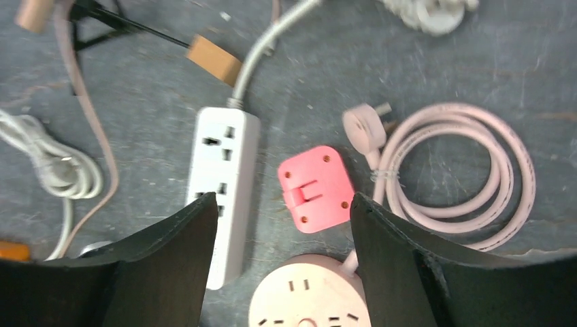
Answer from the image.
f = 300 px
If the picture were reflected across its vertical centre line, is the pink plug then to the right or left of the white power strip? Left
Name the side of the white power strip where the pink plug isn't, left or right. Left
